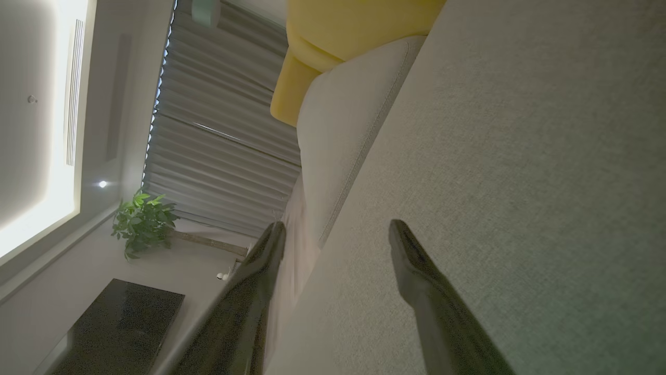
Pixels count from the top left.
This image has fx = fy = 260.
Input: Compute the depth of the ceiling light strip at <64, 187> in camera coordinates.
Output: Approx. 266.1 centimetres
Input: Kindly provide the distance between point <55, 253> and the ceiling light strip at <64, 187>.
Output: Approx. 71.5 centimetres
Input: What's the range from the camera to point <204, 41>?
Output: Approx. 305.7 centimetres
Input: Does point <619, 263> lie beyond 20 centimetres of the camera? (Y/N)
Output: N
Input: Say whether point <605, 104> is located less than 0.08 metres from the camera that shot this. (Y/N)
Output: N
